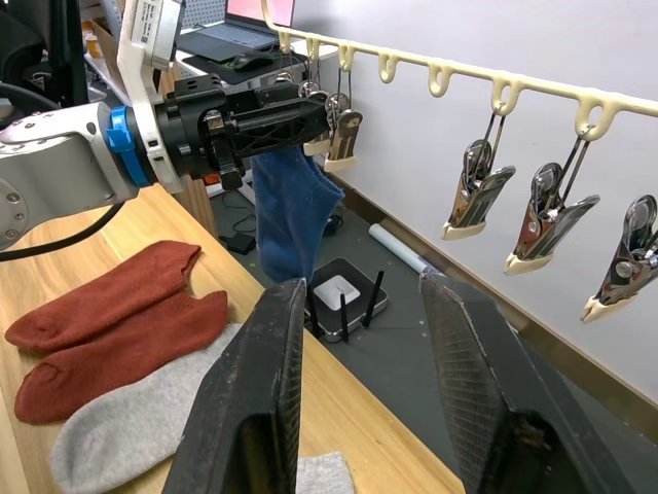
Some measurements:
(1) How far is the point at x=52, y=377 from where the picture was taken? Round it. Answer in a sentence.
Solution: The depth of the point at x=52, y=377 is 34 centimeters.
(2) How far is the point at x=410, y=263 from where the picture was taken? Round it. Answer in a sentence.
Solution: The depth of the point at x=410, y=263 is 129 centimeters.
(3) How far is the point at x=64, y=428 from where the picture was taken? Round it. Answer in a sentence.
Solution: The depth of the point at x=64, y=428 is 31 centimeters.
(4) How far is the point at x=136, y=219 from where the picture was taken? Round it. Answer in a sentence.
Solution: The depth of the point at x=136, y=219 is 54 centimeters.
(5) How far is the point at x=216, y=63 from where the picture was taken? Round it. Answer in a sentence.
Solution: The depth of the point at x=216, y=63 is 109 centimeters.
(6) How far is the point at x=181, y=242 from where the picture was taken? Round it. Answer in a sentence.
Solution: The depth of the point at x=181, y=242 is 48 centimeters.
